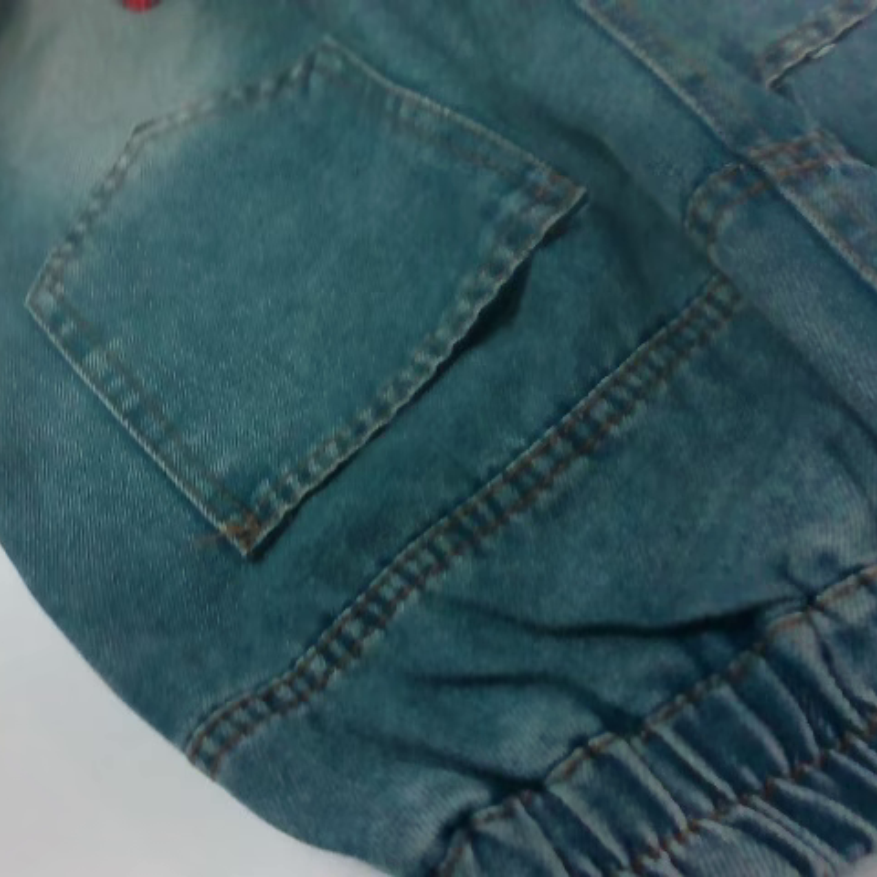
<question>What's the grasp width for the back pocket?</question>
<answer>12.0 centimetres.</answer>
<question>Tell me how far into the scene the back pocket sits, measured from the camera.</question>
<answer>29.7 centimetres.</answer>
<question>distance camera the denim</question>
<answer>26.9 centimetres.</answer>
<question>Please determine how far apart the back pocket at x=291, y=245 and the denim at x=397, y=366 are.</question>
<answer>5.1 centimetres.</answer>
